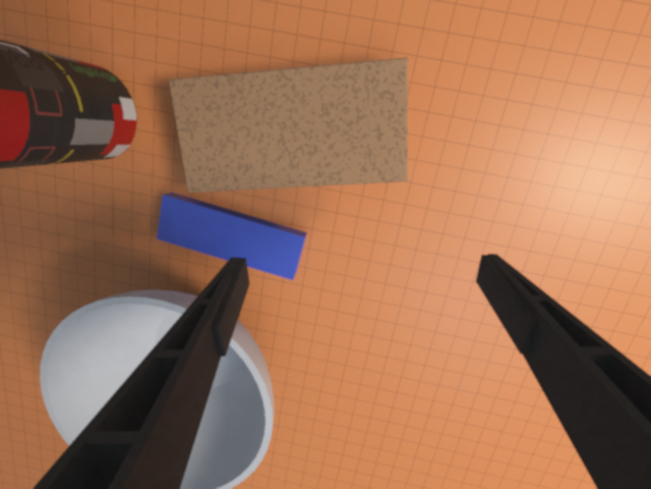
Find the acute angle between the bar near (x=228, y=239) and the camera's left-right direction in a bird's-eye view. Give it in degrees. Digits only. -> 16
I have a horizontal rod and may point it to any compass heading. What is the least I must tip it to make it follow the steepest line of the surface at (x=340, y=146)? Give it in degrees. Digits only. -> 0
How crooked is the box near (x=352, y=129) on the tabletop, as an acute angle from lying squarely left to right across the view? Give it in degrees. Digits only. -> 4
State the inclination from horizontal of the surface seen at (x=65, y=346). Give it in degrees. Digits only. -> 77
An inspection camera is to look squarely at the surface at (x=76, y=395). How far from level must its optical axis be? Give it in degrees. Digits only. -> 18
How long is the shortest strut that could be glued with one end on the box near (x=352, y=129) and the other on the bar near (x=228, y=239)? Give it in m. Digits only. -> 0.01
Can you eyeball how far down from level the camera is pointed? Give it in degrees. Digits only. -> 72
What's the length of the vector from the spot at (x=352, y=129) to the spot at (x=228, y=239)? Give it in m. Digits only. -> 0.10
